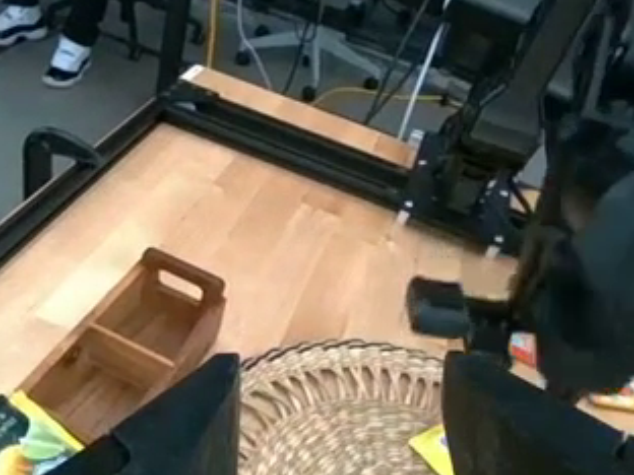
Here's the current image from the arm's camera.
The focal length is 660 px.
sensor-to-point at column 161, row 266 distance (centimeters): 49.6
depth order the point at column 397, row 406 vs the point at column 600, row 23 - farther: point at column 397, row 406
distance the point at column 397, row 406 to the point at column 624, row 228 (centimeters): 26.2
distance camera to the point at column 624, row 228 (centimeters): 32.3
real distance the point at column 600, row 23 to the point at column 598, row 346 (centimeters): 18.0
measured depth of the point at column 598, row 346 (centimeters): 35.3
